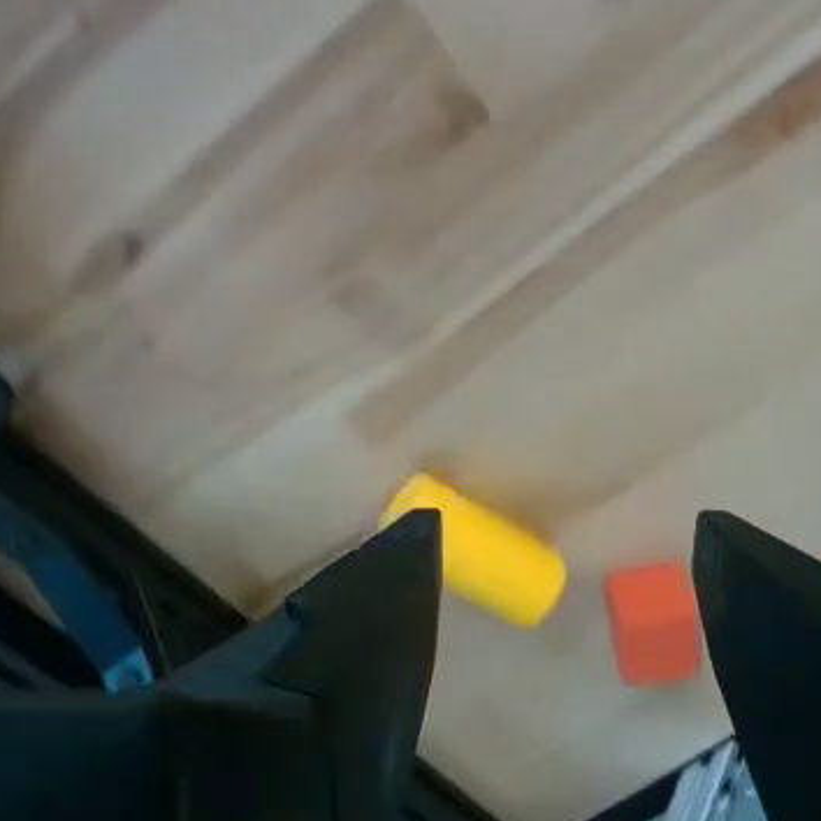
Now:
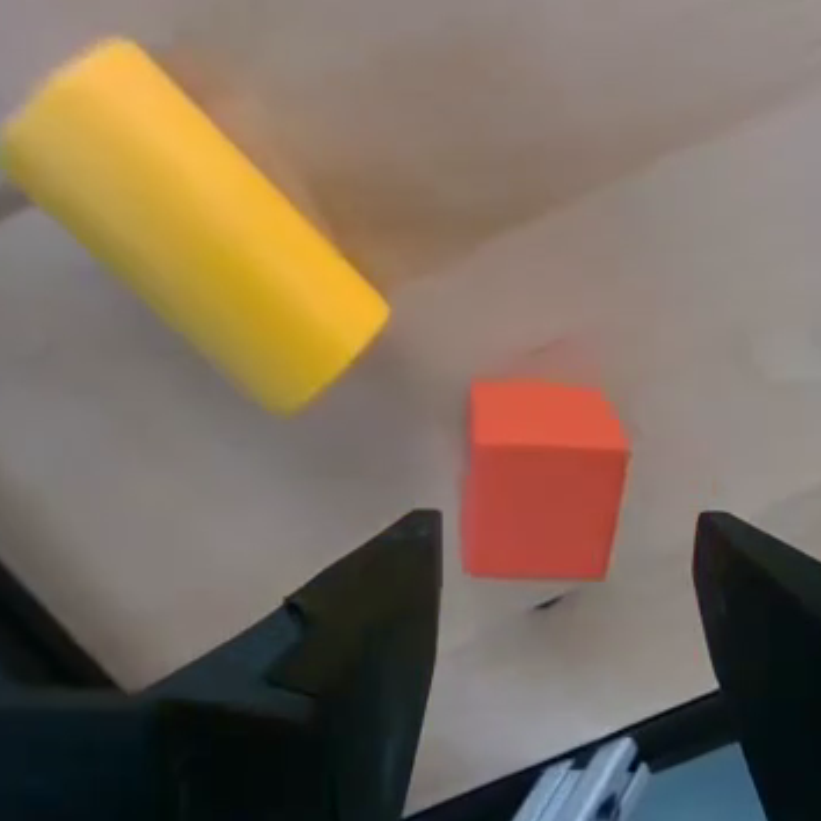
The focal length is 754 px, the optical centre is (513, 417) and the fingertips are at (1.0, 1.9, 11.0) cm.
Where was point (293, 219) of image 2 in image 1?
[515, 537]
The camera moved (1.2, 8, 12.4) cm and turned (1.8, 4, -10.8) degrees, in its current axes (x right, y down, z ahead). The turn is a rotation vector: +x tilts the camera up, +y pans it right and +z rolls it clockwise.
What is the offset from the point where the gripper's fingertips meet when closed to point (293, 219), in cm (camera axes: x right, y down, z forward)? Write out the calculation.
Same point in image 1: (515, 537)
Lens distortion: small
Without the rotation = (515, 537) rotated by (-1.8, -4, 10.8) degrees = (437, 555)
Parallax in y = 555 - 219 = 336 px
Pixels from centre = 555 - 417 = 138 px
Depth = (focal length · move down - pixels from centre · move ahead) / parallax = (754 · 8 - 138 · 12.4) / 336 = (6032 - 1711.2) / 336 = 4320.8 / 336 = 12.9 cm
Right of the camera = (x - centre x) · depth / focal length = (293 - 513) · 12.9 / 754 = -3.8 cm
Down from the camera = (y - centre y) · depth / focal length = (219 - 417) · 12.9 / 754 = -3.4 cm
Offset = (right, down, depth) - fingertips = (-3.8, -3.4, 12.9) - (1.0, 1.9, 11.0) = (-4.8, -5.3, 1.9) cm
Between the fingers? no
